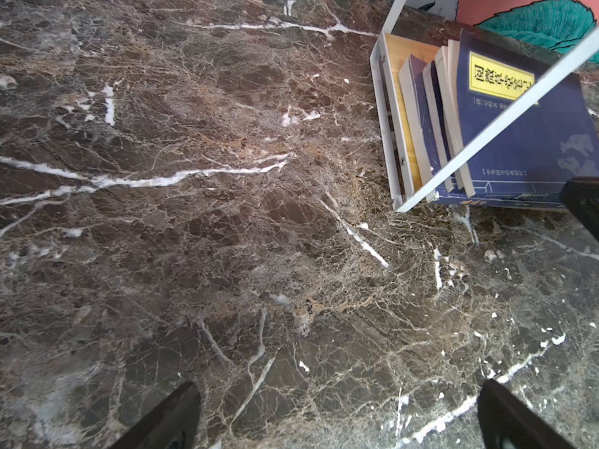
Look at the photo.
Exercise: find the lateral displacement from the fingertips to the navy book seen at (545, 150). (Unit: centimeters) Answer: 20.5 cm right
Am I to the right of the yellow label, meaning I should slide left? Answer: no
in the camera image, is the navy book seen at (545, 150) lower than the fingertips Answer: no
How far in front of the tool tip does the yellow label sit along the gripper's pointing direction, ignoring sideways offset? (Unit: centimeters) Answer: 23.3 cm
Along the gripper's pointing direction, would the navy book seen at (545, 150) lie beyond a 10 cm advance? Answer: yes
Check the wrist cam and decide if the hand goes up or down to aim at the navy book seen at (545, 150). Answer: up
